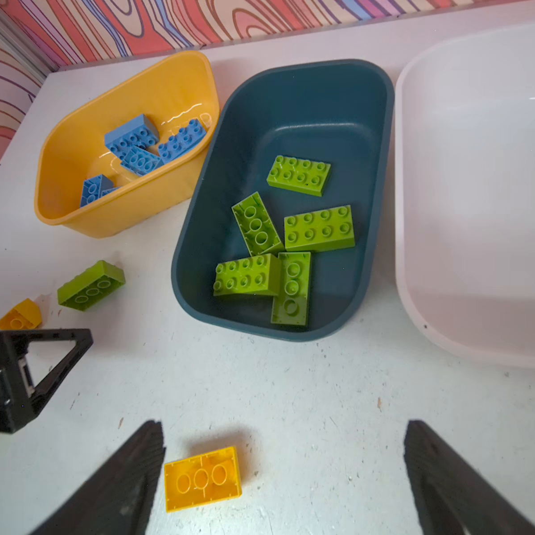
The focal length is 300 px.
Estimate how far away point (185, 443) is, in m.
0.270
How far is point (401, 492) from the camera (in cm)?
21.2
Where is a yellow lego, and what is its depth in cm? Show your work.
Location: (202, 477)
Endpoints: (164, 488), (239, 470)
Span in the image = sqrt((239 - 164)**2 + (488 - 470)**2) = 77 px
Actual span ~ 6.4 cm
Distance from the camera = focal length * actual span / span in the image = 300 * 6.4 / 77 = 24.9 cm
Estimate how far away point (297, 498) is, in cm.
23.0
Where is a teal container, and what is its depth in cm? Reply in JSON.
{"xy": [308, 106], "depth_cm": 32.4}
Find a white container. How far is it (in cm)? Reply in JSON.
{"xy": [516, 185], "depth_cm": 25.5}
